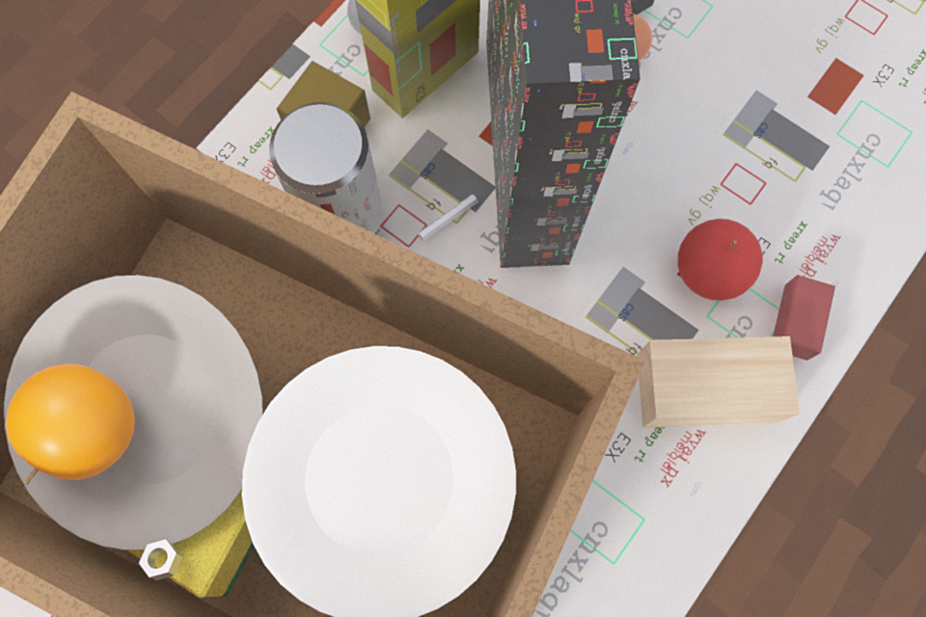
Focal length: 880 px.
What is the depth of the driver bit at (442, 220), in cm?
71.2
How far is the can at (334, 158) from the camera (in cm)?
58.7
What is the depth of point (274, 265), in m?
0.667
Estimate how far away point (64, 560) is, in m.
0.526
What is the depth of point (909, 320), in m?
1.406
